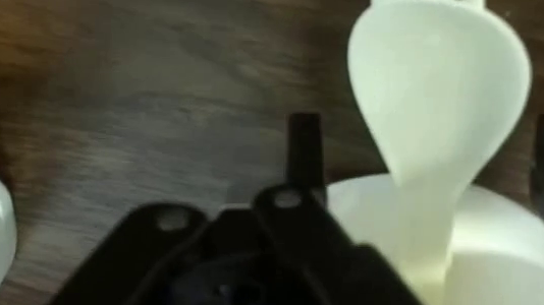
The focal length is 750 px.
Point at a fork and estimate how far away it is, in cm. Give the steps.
Position in the image: (439, 68)
Edge pixels: (374, 139), (519, 115)
Apparent span = √((519 - 374)² + (139 - 115)²) = 147 px
Physical span ≈ 3.1 cm
Distance from the camera = focal length · physical span / apparent span = 750 · 3.1 / 147 = 15.8 cm
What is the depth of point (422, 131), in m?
0.16
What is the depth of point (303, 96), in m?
0.18
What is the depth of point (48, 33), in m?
0.18
